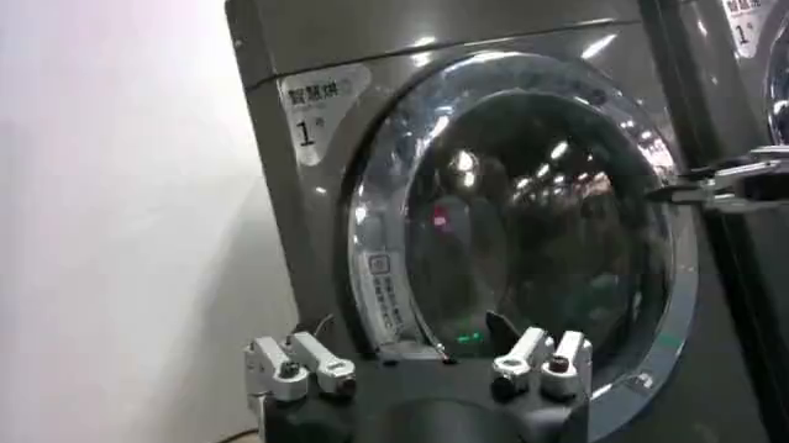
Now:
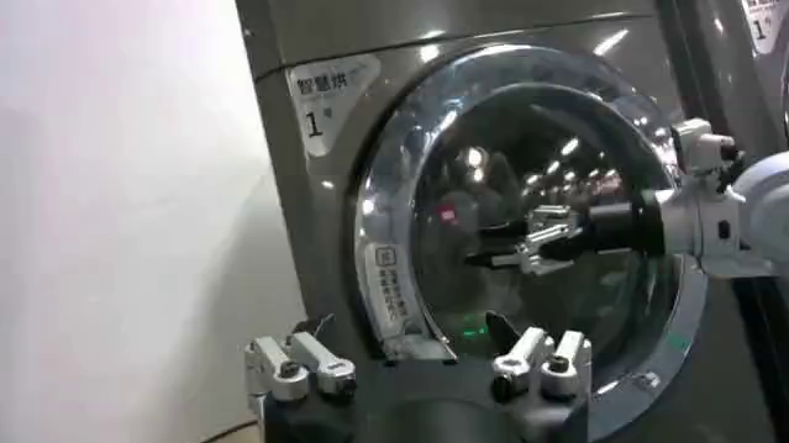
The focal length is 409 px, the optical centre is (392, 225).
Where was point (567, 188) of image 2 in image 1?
[557, 191]
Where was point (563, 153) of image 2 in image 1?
[552, 157]
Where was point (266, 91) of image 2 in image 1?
[257, 102]
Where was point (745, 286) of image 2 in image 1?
[733, 283]
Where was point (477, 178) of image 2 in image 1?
[468, 183]
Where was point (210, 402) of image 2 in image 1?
[206, 413]
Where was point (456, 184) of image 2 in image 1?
[447, 189]
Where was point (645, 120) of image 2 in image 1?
[631, 123]
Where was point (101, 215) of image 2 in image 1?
[92, 226]
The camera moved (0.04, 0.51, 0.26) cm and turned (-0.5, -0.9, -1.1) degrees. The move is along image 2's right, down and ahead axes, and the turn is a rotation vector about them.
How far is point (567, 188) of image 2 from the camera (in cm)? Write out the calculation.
Same point in image 1: (557, 191)
Lens distortion: small
Corrected for the turn = (557, 191) rotated by (0.5, 0.9, 1.1) degrees = (565, 190)
Shift in x = 565 - 567 = -2 px, too small to triangulate
Estimated depth ~ 58.1 cm
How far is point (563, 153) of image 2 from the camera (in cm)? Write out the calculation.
Same point in image 1: (552, 157)
Lens distortion: small
Corrected for the turn = (552, 157) rotated by (0.5, 0.9, 1.1) degrees = (561, 156)
Shift in y = 156 - 153 = 3 px, too small to triangulate
Estimated depth ~ 58.3 cm
